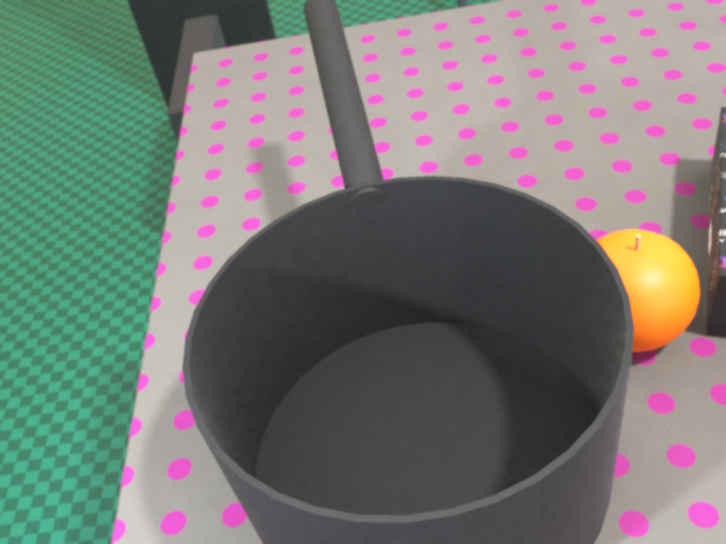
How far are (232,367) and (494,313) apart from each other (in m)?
0.159

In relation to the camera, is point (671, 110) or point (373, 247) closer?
point (373, 247)

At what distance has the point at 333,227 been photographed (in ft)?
1.512

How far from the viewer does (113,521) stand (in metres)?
1.400

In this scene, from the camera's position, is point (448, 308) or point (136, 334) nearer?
point (448, 308)

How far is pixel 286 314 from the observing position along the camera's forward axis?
475 millimetres

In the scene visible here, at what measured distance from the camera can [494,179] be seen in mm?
616

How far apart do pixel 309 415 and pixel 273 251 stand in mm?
103

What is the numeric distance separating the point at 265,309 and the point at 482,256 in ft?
0.404

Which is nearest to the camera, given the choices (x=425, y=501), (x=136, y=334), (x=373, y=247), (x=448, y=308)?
(x=425, y=501)

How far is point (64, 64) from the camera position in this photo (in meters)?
2.539

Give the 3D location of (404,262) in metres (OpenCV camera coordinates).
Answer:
(0.024, -0.005, 0.488)

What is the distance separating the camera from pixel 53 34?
269.0cm

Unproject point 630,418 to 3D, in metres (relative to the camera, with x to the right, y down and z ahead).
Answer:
(0.144, 0.079, 0.458)

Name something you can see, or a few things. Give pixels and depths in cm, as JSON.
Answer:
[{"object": "pot", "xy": [412, 356], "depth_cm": 50.6}]

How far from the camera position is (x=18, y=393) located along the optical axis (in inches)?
64.31

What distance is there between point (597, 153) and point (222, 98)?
0.330 m

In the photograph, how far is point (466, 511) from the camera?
30.9 cm
